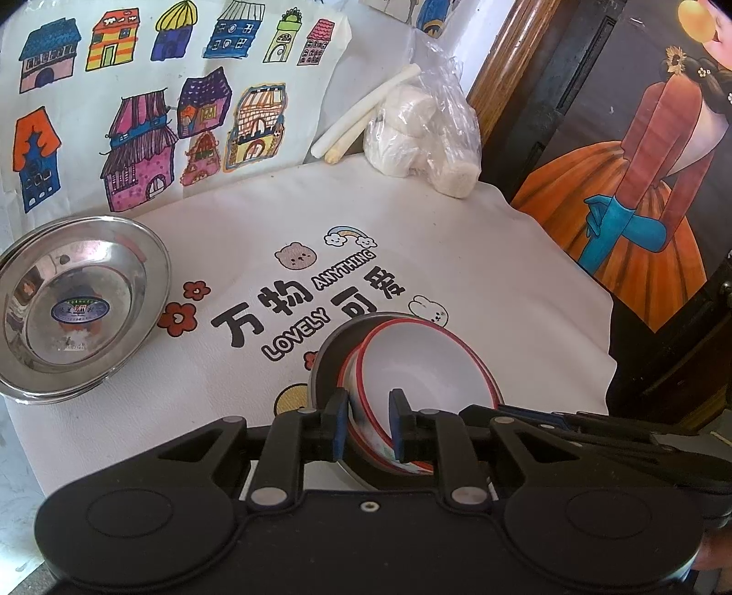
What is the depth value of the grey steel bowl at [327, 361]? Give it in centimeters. 17.8 centimeters
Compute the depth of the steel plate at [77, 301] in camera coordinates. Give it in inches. 7.1 inches
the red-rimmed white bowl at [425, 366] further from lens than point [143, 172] no
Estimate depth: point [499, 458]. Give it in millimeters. 82 millimeters
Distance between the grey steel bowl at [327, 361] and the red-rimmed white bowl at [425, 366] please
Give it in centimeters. 5.7 centimeters
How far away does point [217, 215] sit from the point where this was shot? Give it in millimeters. 306 millimeters
